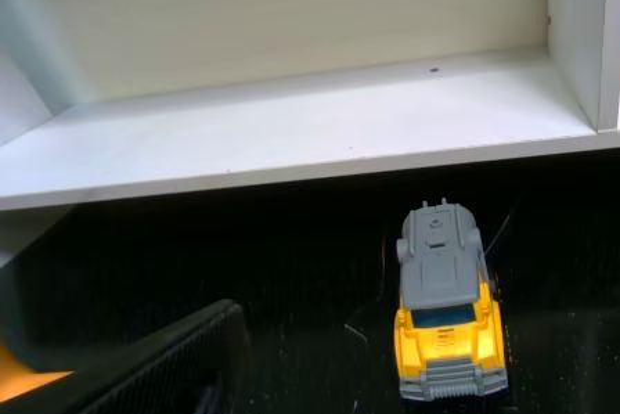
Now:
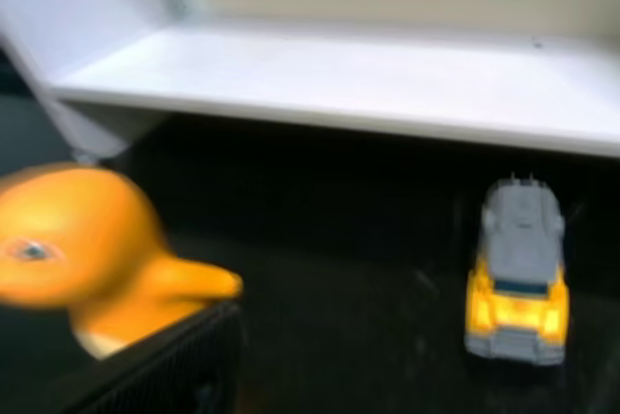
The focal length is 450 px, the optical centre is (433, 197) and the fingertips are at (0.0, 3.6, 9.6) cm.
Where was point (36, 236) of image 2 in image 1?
out of view
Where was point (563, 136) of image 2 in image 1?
[465, 147]
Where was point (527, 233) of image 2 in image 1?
[441, 252]
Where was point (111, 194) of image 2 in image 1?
out of view
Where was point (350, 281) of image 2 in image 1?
[270, 354]
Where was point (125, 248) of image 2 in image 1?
out of view
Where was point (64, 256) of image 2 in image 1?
out of view
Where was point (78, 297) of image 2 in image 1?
out of view
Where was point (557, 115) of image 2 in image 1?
[456, 129]
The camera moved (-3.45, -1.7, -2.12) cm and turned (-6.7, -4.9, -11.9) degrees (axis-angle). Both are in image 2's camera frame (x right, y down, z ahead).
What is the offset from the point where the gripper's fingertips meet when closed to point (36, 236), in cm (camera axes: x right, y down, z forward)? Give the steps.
In image 1: out of view, so can't triangulate
Estimated depth ≈ 18.7 cm
Right of the camera ≈ -16.7 cm
Down from the camera ≈ 1.6 cm
Offset = (right, down, depth) − fingertips = (-16.7, 1.6, 18.7) − (0.0, 3.6, 9.6) = (-16.7, -2.0, 9.1) cm
Between the fingers? no
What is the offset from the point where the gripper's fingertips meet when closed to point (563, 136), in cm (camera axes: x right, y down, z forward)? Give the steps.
In image 1: (465, 147)
Lens distortion: small
Without the rotation = (465, 147) rotated by (6.7, 4.9, 11.9) degrees = (520, 104)
Disparity in x = 520 − 563 = -43 px
Pixels from centre = 520 − 433 = 87 px
Depth = (focal length × move right − pixels from centre × move ahead) ÷ disparity = (450 × (-3.45) − 87 × (-2.12)) ÷ (-43) = (-1552.5 − (-184.44)) ÷ (-43) = -1368.06 ÷ (-43) = 31.8 cm
Right of the camera = (x − centre x) × depth ÷ focal length = (563 − 433) × 31.8 ÷ 450 = 9.2 cm
Down from the camera = (y − centre y) × depth ÷ focal length = (136 − 197) × 31.8 ÷ 450 = -4.3 cm
Offset = (right, down, depth) − fingertips = (9.2, -4.3, 31.8) − (0.0, 3.6, 9.6) = (9.2, -7.9, 22.2) cm
Between the fingers? no
